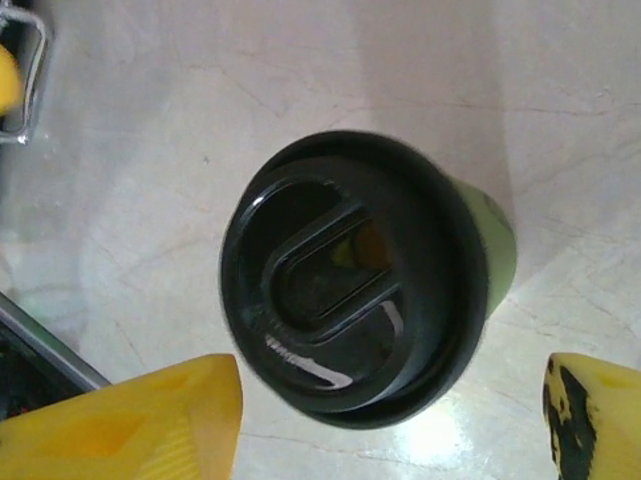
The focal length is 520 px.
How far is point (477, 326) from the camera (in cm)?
13.9
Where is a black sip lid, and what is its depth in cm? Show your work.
Pixel: (349, 276)
Endpoints: (238, 203), (473, 355)
Size in the image = √((473 − 238)² + (355 − 203)²) = 280 px
Real size ≈ 8.2 cm
Distance from the camera = focal length × real size ÷ size in the image = 520 × 8.2 ÷ 280 = 15.2 cm
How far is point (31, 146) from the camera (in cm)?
41.8
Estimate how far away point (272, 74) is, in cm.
30.9
